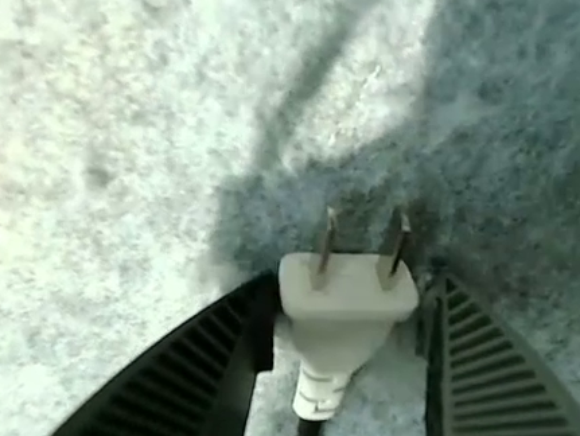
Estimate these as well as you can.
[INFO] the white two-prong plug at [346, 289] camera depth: 4.3 in
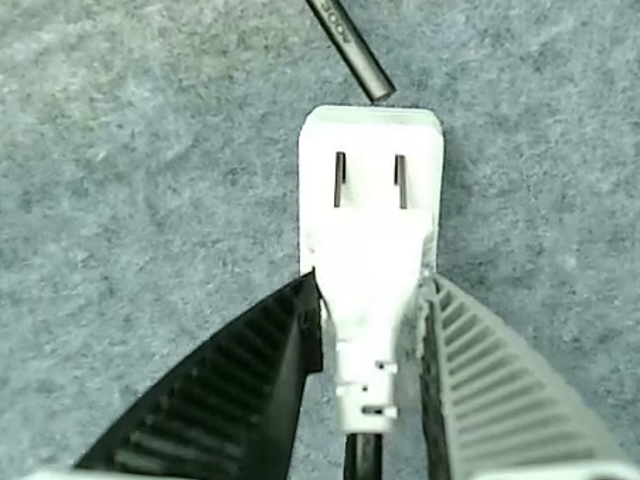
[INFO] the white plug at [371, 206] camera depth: 5.3 in
